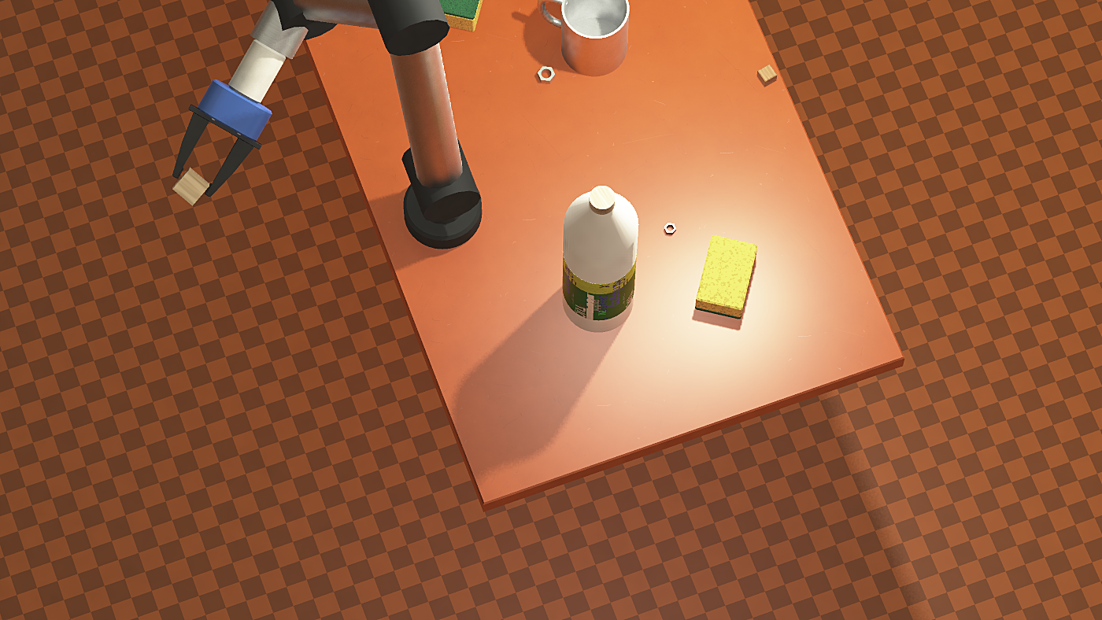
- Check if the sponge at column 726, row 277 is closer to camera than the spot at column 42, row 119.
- Yes
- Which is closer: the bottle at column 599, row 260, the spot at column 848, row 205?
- The bottle at column 599, row 260
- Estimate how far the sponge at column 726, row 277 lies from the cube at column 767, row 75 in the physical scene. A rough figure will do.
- 0.3 m
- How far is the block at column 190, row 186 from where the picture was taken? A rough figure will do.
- 4.4 m
